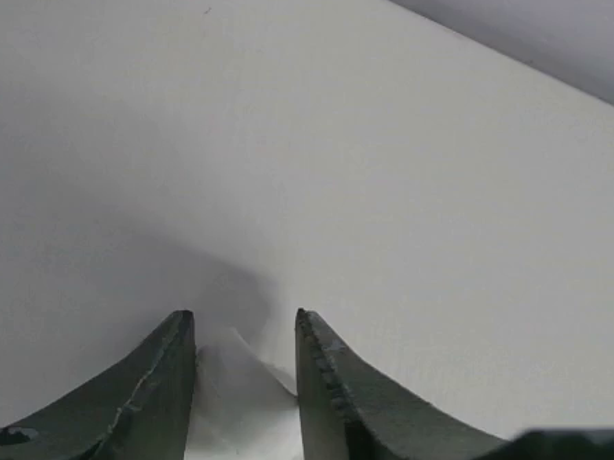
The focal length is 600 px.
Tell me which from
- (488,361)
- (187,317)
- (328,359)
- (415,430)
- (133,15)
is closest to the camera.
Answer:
(415,430)

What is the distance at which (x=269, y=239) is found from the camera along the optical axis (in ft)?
0.59

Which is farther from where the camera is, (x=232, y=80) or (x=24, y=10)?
(x=232, y=80)

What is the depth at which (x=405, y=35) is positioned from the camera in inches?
8.18

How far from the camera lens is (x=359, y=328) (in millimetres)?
191

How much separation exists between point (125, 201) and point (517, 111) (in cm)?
15.1

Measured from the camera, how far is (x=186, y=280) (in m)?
0.17

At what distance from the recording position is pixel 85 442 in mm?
66

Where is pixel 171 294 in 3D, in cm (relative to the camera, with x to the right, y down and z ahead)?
(-3.9, 1.8, 16.3)

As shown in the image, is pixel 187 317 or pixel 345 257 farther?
pixel 345 257

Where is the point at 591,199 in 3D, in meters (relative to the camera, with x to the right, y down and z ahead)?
(0.112, -0.012, 0.248)

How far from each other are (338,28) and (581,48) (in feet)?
0.41

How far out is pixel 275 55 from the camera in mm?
182

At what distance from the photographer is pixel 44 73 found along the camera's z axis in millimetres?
151

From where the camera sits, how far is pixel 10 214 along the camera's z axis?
14.5 centimetres

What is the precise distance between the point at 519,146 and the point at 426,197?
50 mm

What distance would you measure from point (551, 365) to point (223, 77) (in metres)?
0.16

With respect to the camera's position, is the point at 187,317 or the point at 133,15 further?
the point at 133,15

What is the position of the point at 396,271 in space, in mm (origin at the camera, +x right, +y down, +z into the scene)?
(28, 14, 199)

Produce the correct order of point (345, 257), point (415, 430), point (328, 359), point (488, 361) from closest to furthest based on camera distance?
point (415, 430) < point (328, 359) < point (345, 257) < point (488, 361)

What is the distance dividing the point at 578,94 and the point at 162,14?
0.17 metres

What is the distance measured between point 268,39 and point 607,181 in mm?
157

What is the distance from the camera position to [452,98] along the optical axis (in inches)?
8.52
